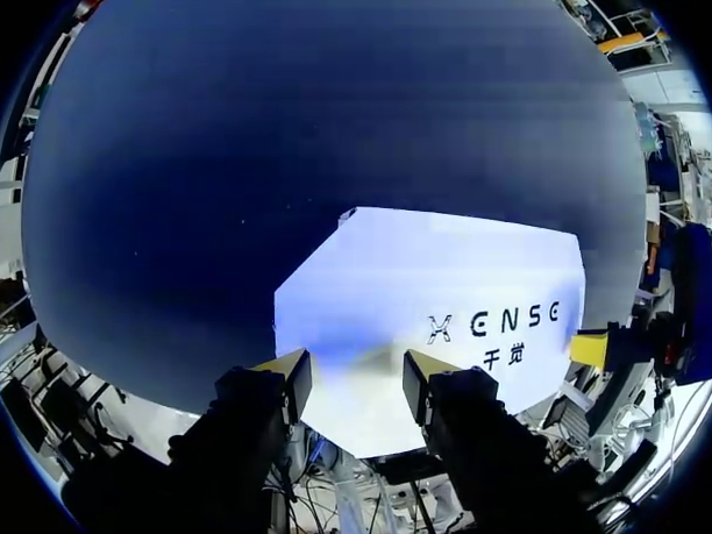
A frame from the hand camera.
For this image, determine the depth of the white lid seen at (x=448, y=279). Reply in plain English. Relative to the camera, the white lid seen at (x=448, y=279) sits at a depth of 12.5 cm.
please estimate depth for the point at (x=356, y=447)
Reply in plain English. Relative to the camera, the point at (x=356, y=447) sits at a depth of 12.8 cm.
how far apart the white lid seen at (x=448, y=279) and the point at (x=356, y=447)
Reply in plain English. The white lid seen at (x=448, y=279) and the point at (x=356, y=447) are 12.1 cm apart.
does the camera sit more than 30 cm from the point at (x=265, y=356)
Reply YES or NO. NO.
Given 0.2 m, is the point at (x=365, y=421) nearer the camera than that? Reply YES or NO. YES.
